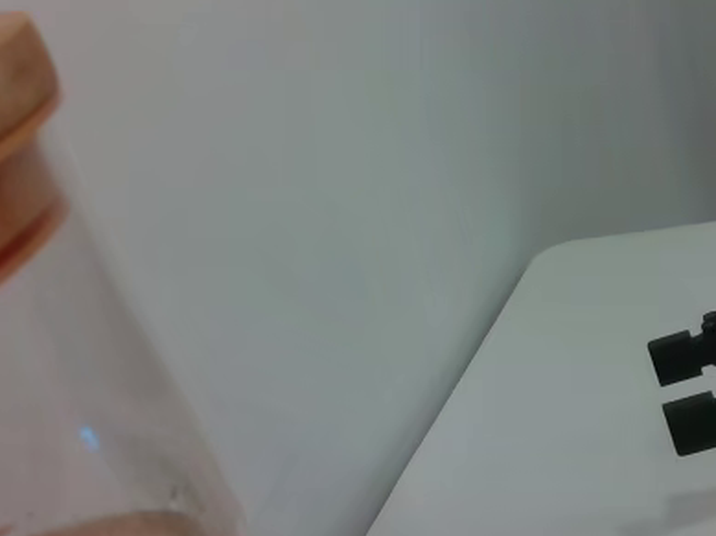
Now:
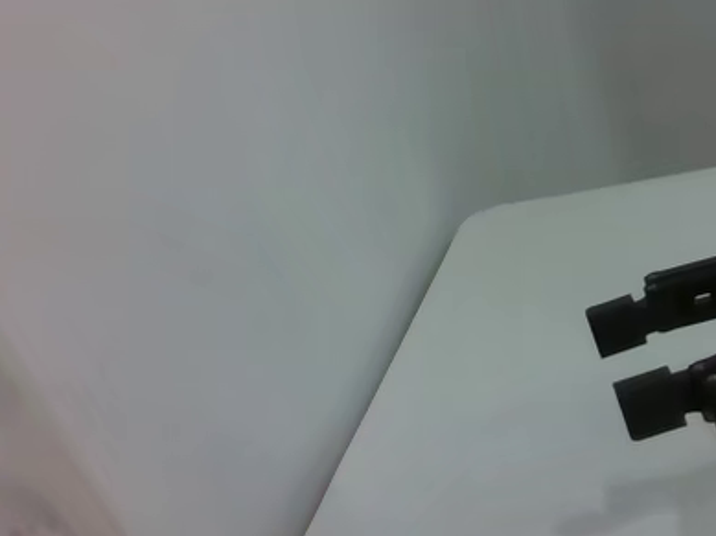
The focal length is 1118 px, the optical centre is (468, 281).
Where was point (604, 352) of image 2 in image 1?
[663, 381]
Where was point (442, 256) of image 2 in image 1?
[522, 284]
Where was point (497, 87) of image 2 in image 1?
[582, 126]
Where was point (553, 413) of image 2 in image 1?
[616, 433]
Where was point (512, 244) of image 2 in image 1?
[588, 274]
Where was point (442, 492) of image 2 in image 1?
[510, 499]
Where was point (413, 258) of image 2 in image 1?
[494, 284]
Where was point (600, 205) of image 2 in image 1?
[673, 241]
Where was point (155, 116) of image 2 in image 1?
[271, 150]
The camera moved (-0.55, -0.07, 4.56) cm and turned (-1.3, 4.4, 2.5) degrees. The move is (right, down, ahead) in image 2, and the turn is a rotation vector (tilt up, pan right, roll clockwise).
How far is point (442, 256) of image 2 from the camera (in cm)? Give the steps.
Match in image 1: (522, 284)
Lens distortion: small
With the camera's turn undone = (522, 284) rotated by (1.3, -4.4, -2.5) degrees = (436, 258)
Shift in x = 436 - 442 = -6 px, too small to triangulate
Depth by eye ≈ 66.4 cm
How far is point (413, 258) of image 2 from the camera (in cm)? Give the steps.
Match in image 1: (494, 284)
Lens distortion: small
With the camera's turn undone = (494, 284) rotated by (1.3, -4.4, -2.5) degrees = (408, 259)
Shift in x = 408 - 413 = -5 px, too small to triangulate
Depth by eye ≈ 62.5 cm
